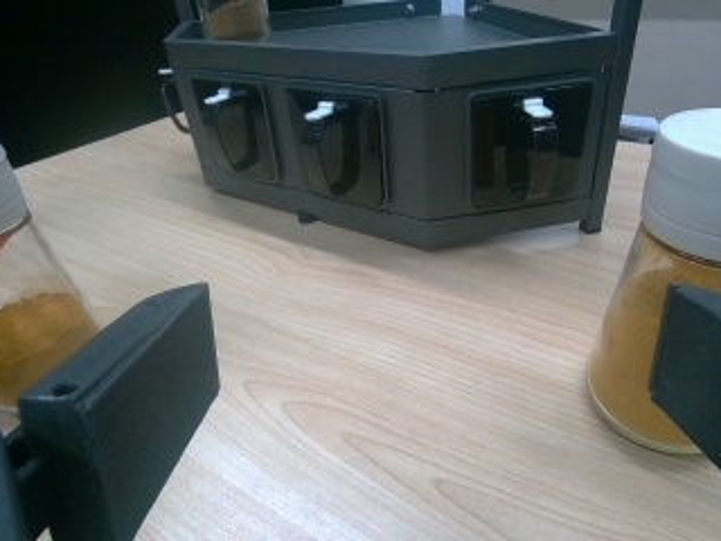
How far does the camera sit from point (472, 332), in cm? I'd say 28.2 cm.
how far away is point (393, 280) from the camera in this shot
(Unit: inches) Maybe 13.3 in.
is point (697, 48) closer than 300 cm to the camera yes
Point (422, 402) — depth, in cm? Maybe 24.5 cm.
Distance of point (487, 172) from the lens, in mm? It's roughly 316 mm from the lens.
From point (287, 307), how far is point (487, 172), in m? roughly 0.158 m
